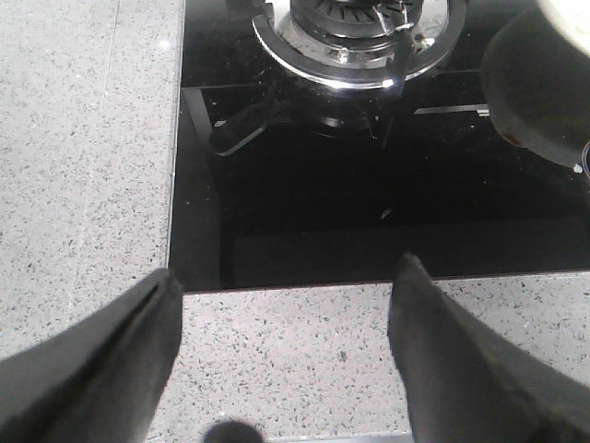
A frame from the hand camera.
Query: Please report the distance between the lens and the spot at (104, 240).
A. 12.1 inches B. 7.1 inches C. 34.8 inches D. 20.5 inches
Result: A.
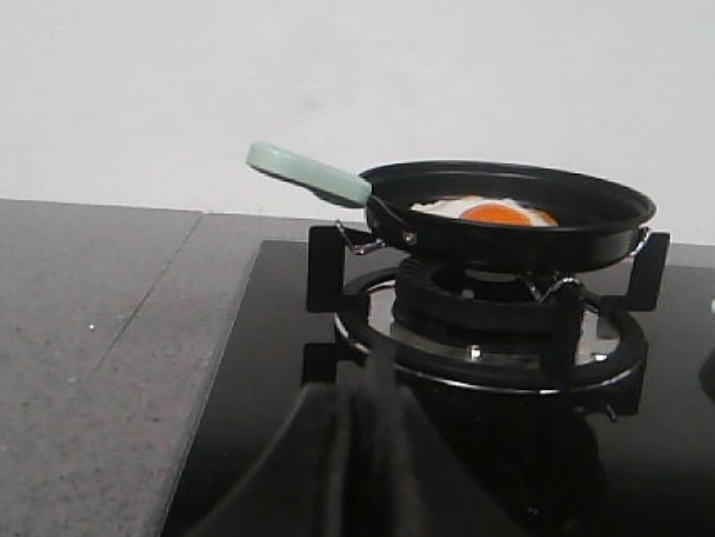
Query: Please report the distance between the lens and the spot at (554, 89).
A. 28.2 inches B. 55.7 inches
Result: A.
